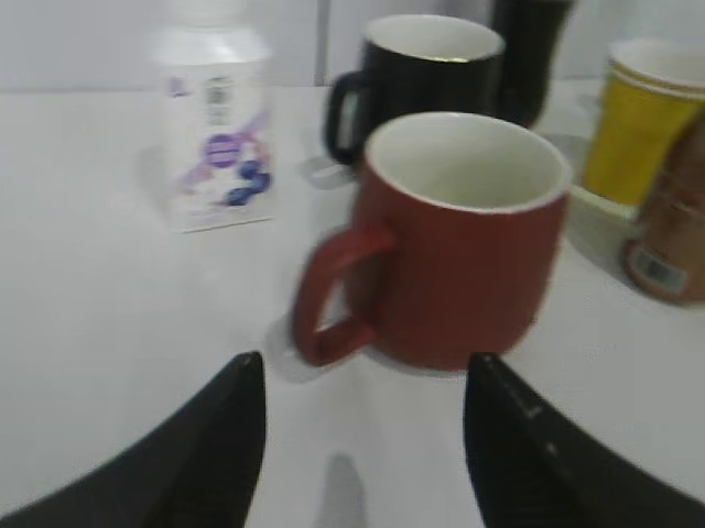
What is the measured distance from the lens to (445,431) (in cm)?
20.5

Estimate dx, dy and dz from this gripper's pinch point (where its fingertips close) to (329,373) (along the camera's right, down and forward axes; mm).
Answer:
(-12, 21, 104)

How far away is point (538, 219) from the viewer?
0.18 meters

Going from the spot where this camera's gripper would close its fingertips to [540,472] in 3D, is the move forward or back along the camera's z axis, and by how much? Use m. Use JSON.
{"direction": "back", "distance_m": 0.044}

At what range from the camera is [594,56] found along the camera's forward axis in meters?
0.52

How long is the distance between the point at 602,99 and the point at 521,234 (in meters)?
0.19

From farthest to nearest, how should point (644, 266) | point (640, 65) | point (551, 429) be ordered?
point (640, 65)
point (644, 266)
point (551, 429)

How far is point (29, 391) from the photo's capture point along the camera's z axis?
0.694ft

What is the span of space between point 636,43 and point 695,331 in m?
0.18

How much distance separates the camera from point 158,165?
35.0 cm

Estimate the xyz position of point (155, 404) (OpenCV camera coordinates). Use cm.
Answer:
(-7.6, 6.1, 21.0)

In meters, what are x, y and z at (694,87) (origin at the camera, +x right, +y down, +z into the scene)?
(0.180, -0.083, 0.288)

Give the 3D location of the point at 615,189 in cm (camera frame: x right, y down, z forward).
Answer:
(16.3, -3.5, 34.0)

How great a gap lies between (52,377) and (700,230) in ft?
0.92

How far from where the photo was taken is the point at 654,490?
6.9 centimetres

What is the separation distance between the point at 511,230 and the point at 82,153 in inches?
11.62

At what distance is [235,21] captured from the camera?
0.835 ft

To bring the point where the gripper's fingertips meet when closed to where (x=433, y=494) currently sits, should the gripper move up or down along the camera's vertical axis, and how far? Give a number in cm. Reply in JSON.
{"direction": "down", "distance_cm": 5.3}

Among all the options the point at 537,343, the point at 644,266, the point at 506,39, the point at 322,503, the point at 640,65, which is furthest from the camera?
the point at 506,39

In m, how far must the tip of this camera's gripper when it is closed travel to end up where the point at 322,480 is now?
0.09

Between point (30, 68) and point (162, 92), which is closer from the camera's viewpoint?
point (162, 92)

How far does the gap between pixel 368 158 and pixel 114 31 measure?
0.31 metres

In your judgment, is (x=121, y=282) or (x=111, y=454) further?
(x=121, y=282)

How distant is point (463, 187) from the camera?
9.99 inches

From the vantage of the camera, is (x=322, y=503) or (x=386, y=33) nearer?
(x=322, y=503)

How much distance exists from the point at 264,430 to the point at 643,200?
237 mm

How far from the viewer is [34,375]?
218 millimetres
